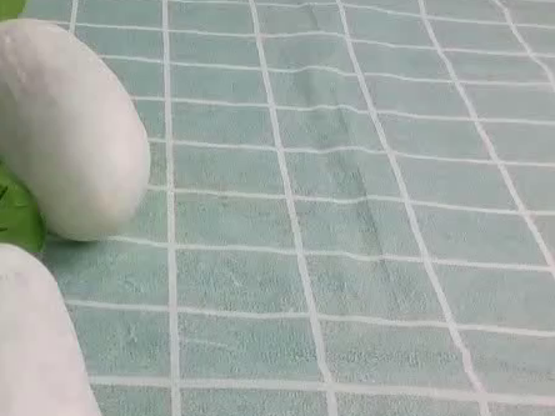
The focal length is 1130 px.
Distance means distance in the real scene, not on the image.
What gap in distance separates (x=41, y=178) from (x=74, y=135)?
0.067 feet

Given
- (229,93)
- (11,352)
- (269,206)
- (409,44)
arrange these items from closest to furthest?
(11,352) → (269,206) → (229,93) → (409,44)

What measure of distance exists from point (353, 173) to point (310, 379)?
0.141 metres

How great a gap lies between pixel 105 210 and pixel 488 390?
140 millimetres

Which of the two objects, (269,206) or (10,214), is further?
(269,206)

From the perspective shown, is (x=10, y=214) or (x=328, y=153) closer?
(x=10, y=214)

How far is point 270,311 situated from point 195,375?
0.150ft

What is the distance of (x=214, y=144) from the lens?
489 millimetres

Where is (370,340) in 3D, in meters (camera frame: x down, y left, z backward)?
(0.044, -0.031, -0.381)

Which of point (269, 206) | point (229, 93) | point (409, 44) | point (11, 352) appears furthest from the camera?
point (409, 44)

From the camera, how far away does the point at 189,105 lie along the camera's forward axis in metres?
0.518

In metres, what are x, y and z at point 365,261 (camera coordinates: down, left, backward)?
(0.020, -0.032, -0.423)

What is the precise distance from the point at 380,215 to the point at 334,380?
0.360 ft

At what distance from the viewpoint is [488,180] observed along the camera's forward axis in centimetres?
48.7

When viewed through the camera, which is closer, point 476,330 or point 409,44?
point 476,330

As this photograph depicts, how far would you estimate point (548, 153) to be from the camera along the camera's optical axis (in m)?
0.517

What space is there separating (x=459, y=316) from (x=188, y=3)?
0.970ft

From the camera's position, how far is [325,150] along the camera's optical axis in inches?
19.52

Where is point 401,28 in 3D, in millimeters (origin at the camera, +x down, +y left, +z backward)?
(-97, -66, -626)

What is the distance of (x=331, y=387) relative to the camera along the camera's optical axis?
1.171 ft

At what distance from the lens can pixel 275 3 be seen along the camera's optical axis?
64.1 cm

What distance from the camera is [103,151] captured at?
1.257 ft

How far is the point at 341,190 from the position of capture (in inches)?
18.36
